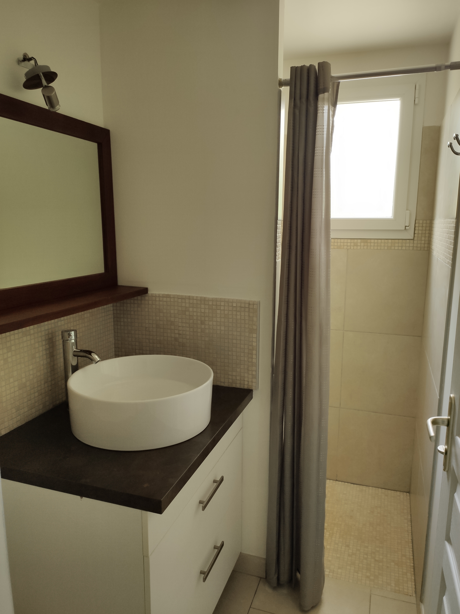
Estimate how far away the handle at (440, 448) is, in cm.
119.1
